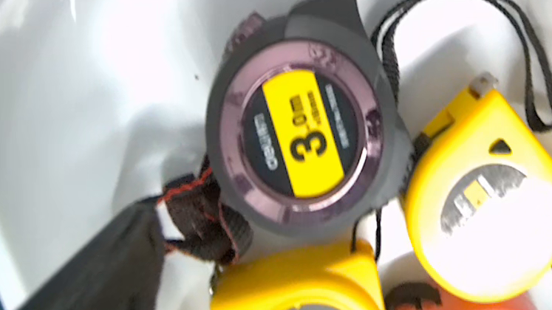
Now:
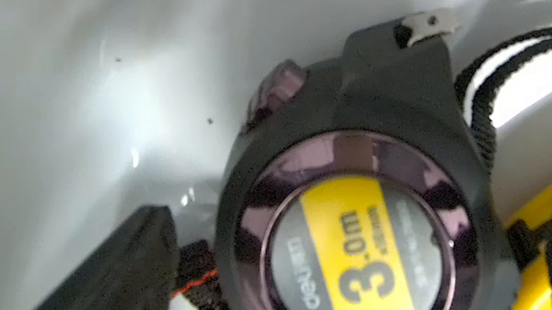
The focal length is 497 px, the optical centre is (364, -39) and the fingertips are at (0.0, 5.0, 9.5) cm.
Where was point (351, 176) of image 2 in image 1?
[295, 70]
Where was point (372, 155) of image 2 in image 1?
[308, 55]
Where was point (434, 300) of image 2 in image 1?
[353, 154]
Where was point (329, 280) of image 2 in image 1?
[283, 146]
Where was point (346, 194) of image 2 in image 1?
[292, 83]
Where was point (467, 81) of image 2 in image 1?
[378, 31]
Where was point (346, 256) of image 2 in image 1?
[294, 127]
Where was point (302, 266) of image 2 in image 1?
[265, 137]
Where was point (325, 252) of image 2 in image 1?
[280, 125]
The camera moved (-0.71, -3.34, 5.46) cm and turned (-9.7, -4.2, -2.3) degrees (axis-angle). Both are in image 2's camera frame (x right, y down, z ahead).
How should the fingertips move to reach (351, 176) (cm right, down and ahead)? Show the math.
Match in image 1: (295, 70)
Lens distortion: small
With the camera's turn undone = (295, 70) rotated by (9.7, 4.2, 2.3) degrees = (330, -18)
Disparity in y = -18 − 176 = -194 px
Pixels from centre = -18 − (-39) = 21 px
Depth = (focal length × move down − pixels from centre × move ahead) ÷ disparity = (497 × (-3.34) − 21 × 5.46) ÷ (-194) = (-1659.98 − 114.66) ÷ (-194) = -1774.64 ÷ (-194) = 9.1 cm
Right of the camera ≈ -0.2 cm
Down from the camera ≈ 3.7 cm
Offset = (right, down, depth) − fingertips = (-0.2, 3.7, 9.1) − (0.0, 5.0, 9.5) = (-0.2, -1.3, -0.4) cm
Would the fingertips close on that exact spot? maybe
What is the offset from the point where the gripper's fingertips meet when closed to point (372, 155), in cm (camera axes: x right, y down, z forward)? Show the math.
Match in image 1: (308, 55)
Lens distortion: small
With the camera's turn undone = (308, 55) rotated by (9.7, 4.2, 2.3) degrees = (343, -32)
Disparity in y = -32 − 155 = -187 px
Pixels from centre = -32 − (-39) = 7 px
Depth = (focal length × move down − pixels from centre × move ahead) ÷ disparity = (497 × (-3.34) − 7 × 5.46) ÷ (-187) = (-1659.98 − 38.22) ÷ (-187) = -1698.2 ÷ (-187) = 9.1 cm
Right of the camera ≈ 0.1 cm
Down from the camera ≈ 3.3 cm
Offset = (right, down, depth) − fingertips = (0.1, 3.3, 9.1) − (0.0, 5.0, 9.5) = (0.1, -1.7, -0.4) cm
Would the fingertips close on that exact spot? maybe
